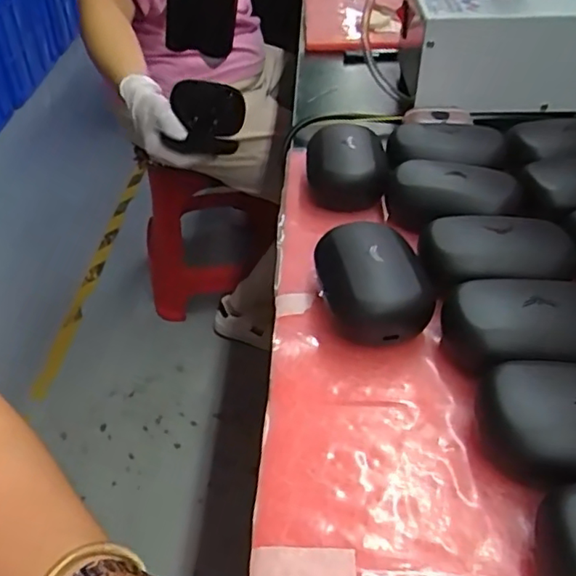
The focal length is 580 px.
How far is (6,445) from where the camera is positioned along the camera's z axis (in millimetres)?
272

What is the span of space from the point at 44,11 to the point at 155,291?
1.576 meters

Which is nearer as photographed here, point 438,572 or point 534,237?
point 438,572

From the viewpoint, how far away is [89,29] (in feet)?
2.697

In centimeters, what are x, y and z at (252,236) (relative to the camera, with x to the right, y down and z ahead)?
(-9.8, -14.1, 160.5)

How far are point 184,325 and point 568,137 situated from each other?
1.021 m

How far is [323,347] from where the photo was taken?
327 millimetres

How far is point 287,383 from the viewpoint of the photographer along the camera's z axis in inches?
12.14

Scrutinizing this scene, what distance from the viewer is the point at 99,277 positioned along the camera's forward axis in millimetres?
1484

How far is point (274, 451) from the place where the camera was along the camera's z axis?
276 mm

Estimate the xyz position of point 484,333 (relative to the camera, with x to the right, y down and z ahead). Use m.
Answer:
(0.097, 0.022, 0.290)

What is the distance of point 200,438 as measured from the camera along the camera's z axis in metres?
1.137

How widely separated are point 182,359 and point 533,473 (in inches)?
42.11

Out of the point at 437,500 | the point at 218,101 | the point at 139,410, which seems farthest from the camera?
the point at 139,410

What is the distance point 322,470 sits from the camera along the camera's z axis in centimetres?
26.7

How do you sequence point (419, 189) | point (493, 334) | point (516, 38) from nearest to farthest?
point (493, 334) < point (419, 189) < point (516, 38)

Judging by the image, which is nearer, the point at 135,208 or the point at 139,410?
the point at 139,410

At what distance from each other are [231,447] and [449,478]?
2.976 ft

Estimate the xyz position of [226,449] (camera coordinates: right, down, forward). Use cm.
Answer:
(-12.1, 31.5, 112.3)

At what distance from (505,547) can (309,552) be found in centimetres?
8.1

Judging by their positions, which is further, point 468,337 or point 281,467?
point 468,337

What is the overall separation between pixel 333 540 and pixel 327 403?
73 millimetres

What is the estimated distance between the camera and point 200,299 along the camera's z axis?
1323 mm
